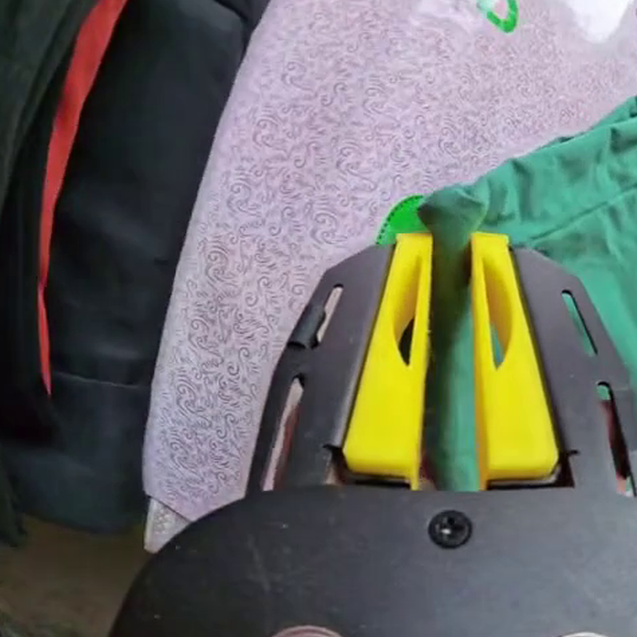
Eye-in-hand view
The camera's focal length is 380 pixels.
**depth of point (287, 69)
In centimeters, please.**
17.6 centimetres

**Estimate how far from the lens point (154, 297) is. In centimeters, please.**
18.5 centimetres

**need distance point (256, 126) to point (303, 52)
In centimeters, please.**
4.9 centimetres

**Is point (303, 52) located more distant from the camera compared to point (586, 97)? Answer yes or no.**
no

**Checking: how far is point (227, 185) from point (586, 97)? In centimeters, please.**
26.6 centimetres

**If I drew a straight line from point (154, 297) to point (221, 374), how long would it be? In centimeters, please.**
5.1 centimetres

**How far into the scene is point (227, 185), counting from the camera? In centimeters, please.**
18.6 centimetres

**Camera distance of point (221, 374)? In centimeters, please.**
20.0 centimetres

